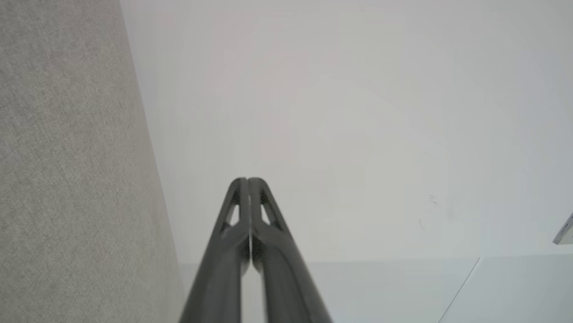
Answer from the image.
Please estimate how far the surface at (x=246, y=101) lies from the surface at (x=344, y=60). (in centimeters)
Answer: Somewhere around 19.7 cm.
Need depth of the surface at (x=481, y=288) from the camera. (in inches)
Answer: 36.1 in, roughly.
